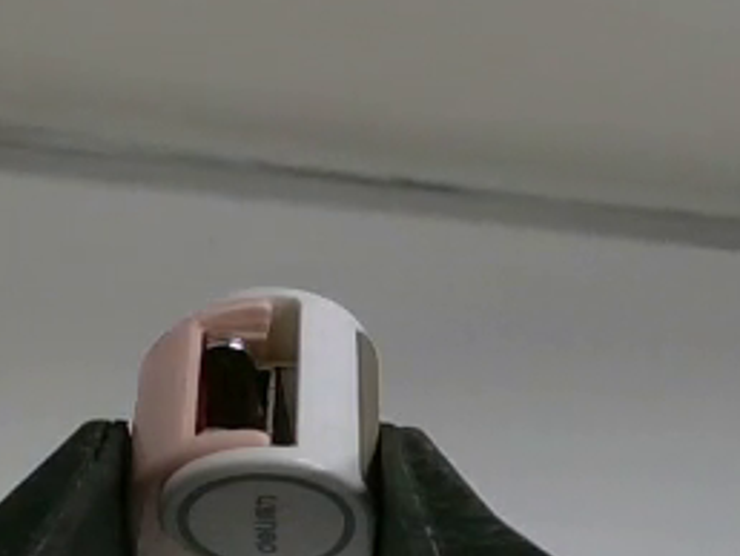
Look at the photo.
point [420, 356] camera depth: 56 cm
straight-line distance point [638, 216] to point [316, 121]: 21 cm
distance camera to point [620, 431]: 58 cm
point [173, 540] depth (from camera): 13 cm
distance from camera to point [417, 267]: 59 cm
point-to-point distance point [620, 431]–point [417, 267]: 13 cm
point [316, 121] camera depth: 59 cm
